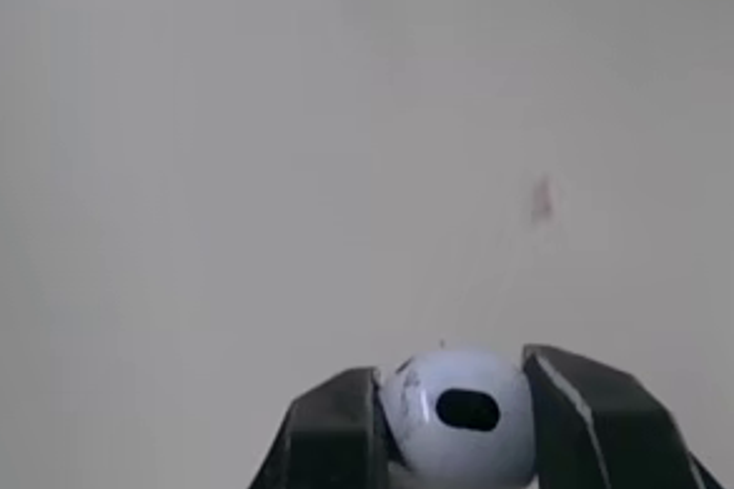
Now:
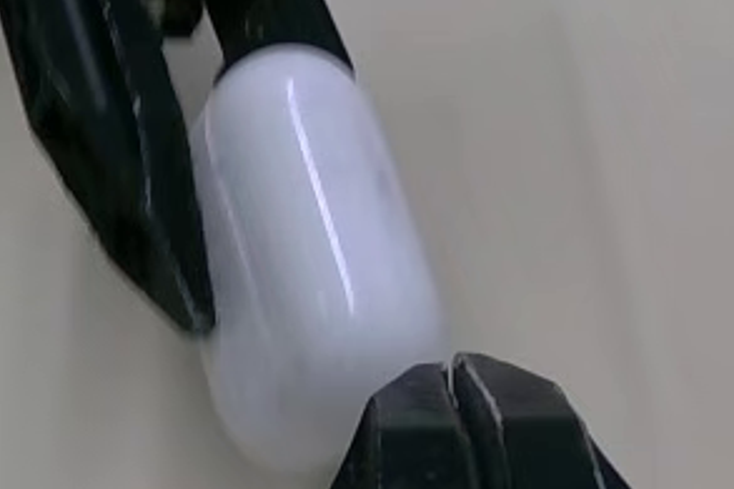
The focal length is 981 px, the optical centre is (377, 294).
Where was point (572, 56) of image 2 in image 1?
out of view
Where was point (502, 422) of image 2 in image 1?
on the gripper
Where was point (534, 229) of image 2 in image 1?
out of view
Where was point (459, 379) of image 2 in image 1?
on the gripper
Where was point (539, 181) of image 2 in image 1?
out of view
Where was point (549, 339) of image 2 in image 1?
out of view
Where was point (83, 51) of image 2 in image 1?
out of view
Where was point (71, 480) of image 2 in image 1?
out of view
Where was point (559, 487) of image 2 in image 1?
on the gripper
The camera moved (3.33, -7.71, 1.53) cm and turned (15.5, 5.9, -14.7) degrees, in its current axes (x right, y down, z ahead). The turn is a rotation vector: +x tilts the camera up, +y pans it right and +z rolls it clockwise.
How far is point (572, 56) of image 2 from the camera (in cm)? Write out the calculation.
In image 1: out of view, so can't triangulate
Depth ≈ 29.5 cm
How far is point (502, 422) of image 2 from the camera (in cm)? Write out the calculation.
In image 1: it moves with the camera, so can't triangulate
Depth ≈ 7.4 cm
